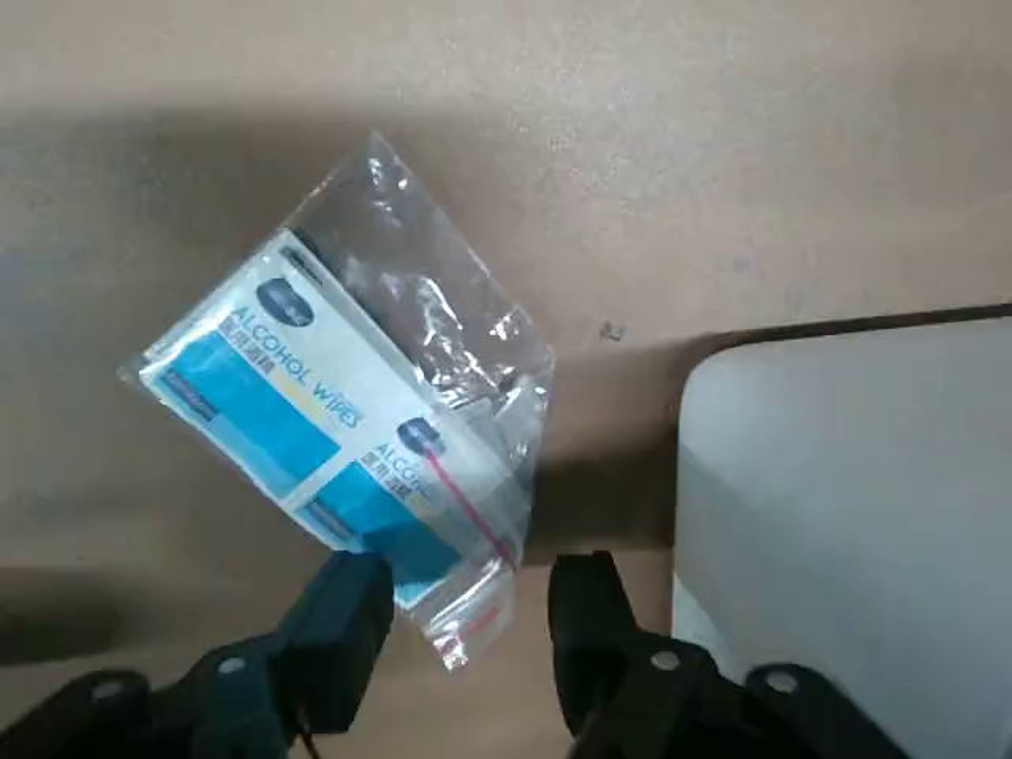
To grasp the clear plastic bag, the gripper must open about 10.8 cm.
